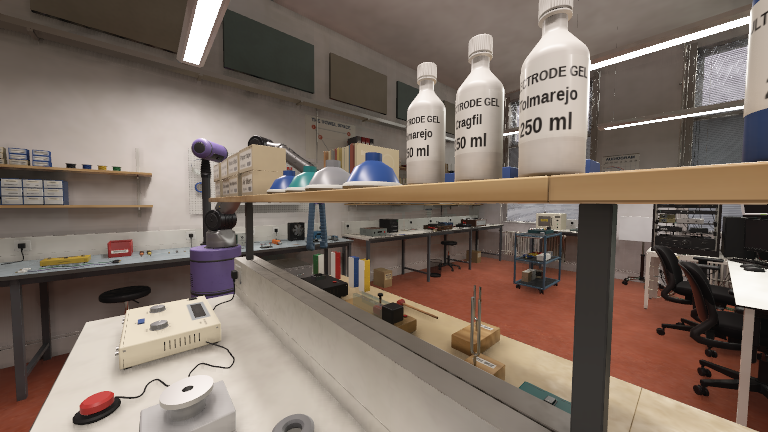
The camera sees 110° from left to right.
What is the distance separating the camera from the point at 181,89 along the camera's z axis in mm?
2825

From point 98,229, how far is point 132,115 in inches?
43.77

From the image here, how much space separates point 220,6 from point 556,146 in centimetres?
239.0

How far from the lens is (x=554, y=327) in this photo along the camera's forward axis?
2.91 m

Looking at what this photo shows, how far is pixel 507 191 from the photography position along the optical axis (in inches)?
8.67

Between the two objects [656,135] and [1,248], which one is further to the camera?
[656,135]

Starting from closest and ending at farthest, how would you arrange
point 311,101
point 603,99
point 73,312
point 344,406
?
1. point 344,406
2. point 73,312
3. point 311,101
4. point 603,99

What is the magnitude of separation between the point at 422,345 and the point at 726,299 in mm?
3413

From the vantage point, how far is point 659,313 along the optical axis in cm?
330.5

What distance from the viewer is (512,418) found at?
364 millimetres

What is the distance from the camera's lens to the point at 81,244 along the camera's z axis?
237.1 centimetres

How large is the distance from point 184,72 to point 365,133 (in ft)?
7.87

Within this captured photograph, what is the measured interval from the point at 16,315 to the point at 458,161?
2995 millimetres

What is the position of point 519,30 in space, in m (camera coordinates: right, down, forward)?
(1.970, -2.698, 3.926)

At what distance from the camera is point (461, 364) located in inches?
19.12

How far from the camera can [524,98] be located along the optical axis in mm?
223

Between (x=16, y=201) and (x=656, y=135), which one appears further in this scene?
(x=656, y=135)

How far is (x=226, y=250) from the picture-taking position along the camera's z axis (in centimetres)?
170.5

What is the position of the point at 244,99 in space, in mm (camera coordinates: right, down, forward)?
(-1664, -1389, 3219)

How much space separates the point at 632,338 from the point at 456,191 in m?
3.63

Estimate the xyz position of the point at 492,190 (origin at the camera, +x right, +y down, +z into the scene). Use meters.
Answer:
(0.092, -0.022, 0.230)

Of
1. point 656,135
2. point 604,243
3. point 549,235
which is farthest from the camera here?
point 656,135

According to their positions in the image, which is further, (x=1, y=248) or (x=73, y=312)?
(x=73, y=312)
